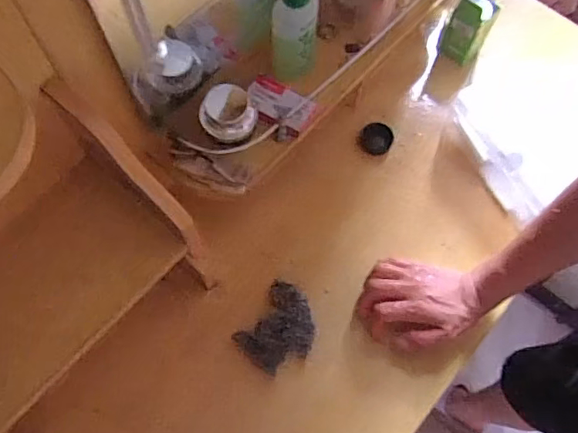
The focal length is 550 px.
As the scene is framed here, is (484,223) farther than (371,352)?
Yes

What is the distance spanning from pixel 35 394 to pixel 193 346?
192mm

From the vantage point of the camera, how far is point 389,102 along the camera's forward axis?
0.680 meters

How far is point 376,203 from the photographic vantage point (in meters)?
0.638

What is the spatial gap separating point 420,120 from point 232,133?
27.1 cm

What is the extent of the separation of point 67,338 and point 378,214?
358mm

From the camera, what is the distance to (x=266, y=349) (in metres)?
0.556

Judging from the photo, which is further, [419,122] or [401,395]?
[419,122]

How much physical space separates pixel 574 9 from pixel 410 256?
3.373 feet

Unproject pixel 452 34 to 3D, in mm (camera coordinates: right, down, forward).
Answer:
(203, -226, 682)

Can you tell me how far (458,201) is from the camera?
2.102 feet

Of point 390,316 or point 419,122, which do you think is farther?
point 419,122

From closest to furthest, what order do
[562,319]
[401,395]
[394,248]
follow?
[401,395] → [394,248] → [562,319]

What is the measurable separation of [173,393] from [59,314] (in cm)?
18.3

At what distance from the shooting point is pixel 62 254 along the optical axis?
43.6 centimetres

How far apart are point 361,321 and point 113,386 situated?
259mm

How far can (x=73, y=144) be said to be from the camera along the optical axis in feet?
1.472

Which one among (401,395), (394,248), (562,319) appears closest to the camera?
(401,395)

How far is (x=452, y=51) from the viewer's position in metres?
0.700

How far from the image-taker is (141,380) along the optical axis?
0.559 m

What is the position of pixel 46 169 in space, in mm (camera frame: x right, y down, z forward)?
(-194, -37, 445)

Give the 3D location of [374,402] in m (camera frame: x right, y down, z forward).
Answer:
(0.086, 0.186, 0.550)

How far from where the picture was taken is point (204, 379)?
1.860 feet
